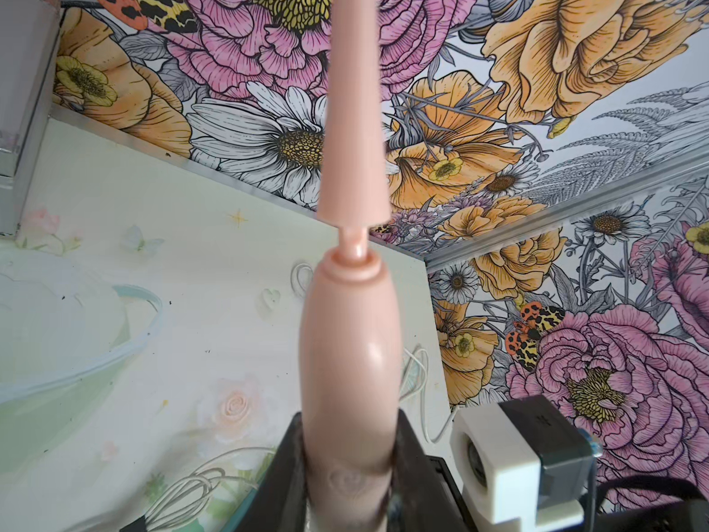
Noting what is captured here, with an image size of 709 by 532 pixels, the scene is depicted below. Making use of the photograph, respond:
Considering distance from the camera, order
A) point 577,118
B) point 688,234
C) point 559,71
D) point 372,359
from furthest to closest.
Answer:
point 688,234 → point 577,118 → point 559,71 → point 372,359

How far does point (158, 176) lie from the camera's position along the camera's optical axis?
1.417ft

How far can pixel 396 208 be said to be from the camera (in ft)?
2.227

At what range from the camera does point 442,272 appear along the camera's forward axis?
0.949 m

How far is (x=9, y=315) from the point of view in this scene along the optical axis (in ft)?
0.961

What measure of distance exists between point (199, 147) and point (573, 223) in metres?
0.802

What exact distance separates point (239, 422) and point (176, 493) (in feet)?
0.306

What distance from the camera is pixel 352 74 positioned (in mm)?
60

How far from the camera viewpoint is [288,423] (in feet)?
1.534

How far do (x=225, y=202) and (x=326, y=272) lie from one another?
1.611 ft

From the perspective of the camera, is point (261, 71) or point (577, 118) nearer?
point (261, 71)

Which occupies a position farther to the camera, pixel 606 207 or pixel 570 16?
pixel 606 207

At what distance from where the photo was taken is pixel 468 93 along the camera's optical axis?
0.423 meters

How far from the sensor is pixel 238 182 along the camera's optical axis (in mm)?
543

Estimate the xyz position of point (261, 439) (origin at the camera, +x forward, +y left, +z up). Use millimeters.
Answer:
(432, 131, -227)

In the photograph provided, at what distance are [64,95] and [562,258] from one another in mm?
939

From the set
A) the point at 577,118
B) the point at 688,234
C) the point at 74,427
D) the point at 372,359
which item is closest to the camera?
the point at 372,359

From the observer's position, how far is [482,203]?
0.688 meters

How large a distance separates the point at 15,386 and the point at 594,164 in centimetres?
89.2

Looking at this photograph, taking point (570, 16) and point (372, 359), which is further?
point (570, 16)

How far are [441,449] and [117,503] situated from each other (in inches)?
24.10

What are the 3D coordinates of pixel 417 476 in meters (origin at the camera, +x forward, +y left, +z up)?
(0.070, -0.014, -0.044)

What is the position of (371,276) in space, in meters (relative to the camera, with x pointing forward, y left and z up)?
(0.065, -0.003, -0.002)
